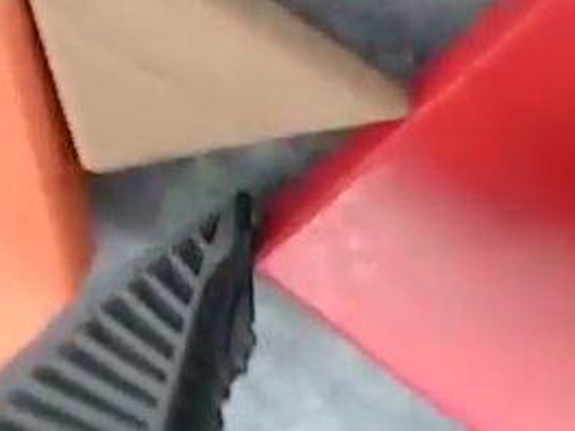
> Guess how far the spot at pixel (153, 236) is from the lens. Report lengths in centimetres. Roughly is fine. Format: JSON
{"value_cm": 12}
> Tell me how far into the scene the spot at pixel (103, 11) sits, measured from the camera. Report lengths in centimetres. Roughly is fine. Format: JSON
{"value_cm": 10}
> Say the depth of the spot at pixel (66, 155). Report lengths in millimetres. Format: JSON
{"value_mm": 109}
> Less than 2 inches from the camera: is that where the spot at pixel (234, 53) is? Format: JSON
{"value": false}
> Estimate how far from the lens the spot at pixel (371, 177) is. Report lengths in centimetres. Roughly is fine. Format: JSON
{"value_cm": 10}
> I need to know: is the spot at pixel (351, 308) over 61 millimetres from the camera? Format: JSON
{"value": true}
